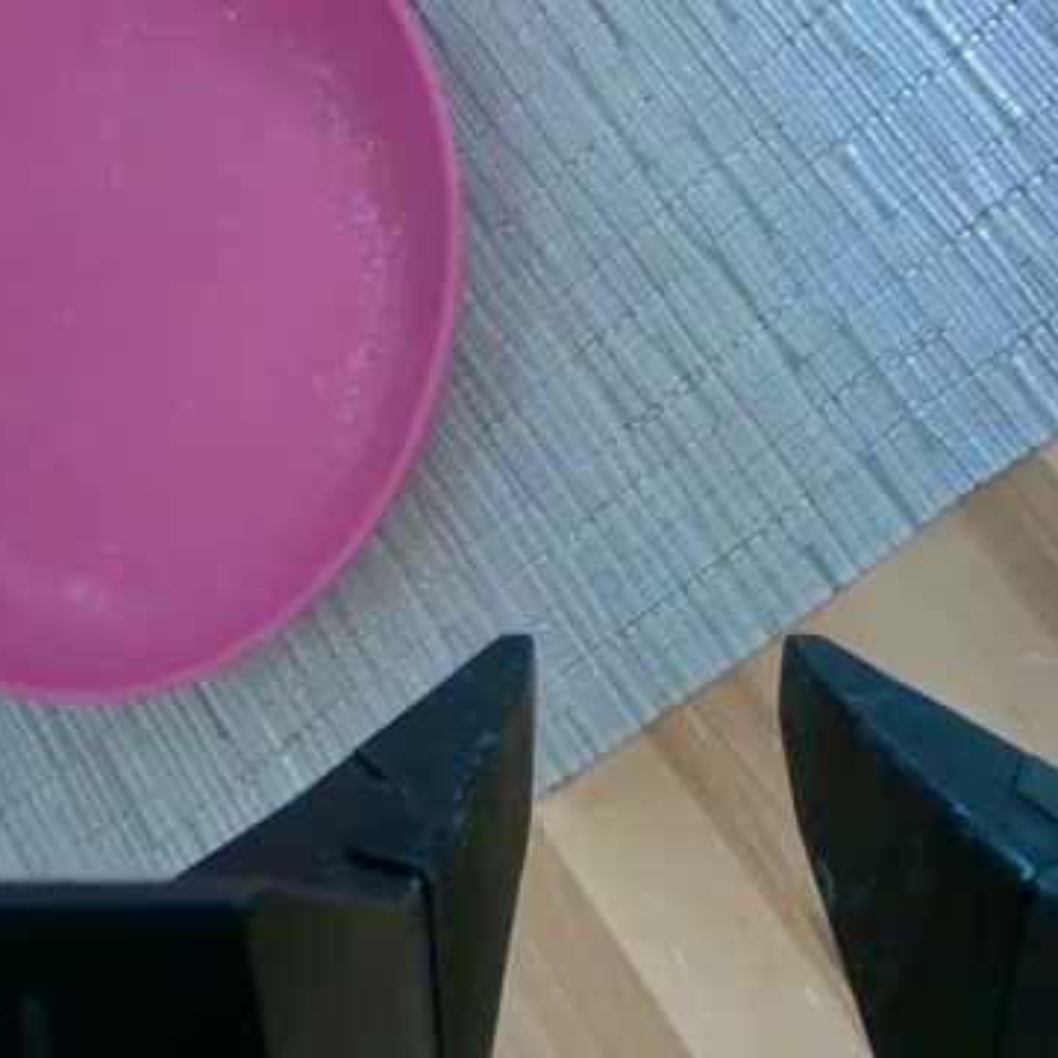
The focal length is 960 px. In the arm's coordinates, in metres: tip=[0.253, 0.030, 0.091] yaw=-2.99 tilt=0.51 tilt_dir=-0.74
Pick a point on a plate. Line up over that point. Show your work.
Plate: pixel (95, 324)
Where the gripper would land: (790, 628)
Gap right in the picture ≈ -0.169 m
Gap up in the picture ≈ 0.071 m
Picture right, in the arm's axes = (cos(yaw), sin(yaw)) = (cos(-2.99), sin(-2.99)) = (-0.989, -0.151)
Picture up, in the arm's axes = (-sin(yaw), cos(yaw)) = (0.151, -0.989)
Move = gap right · picture right + gap up · picture up = -0.169 · (-0.989, -0.151) + 0.071 · (0.151, -0.989) = (0.178, -0.045) m
Target = tip + move = (0.253, 0.030) + (0.178, -0.045) = (0.431, -0.015) m
Distance to move = √(0.178² + (-0.045)²) = 0.184 m
Lined up already (within 0.02 m)? 0.184 ≥ 0.02, so no
